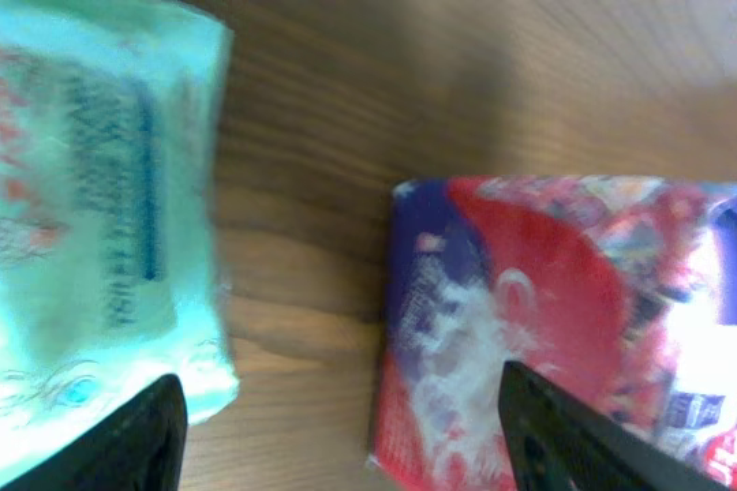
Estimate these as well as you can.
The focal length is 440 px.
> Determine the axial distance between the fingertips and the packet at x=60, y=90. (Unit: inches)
about 1.0 inches
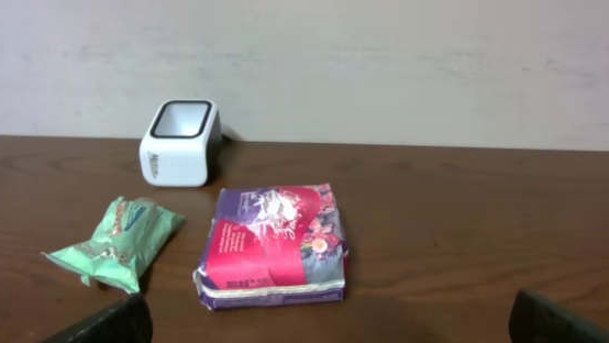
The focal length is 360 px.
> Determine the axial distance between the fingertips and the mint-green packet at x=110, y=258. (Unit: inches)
about 7.3 inches
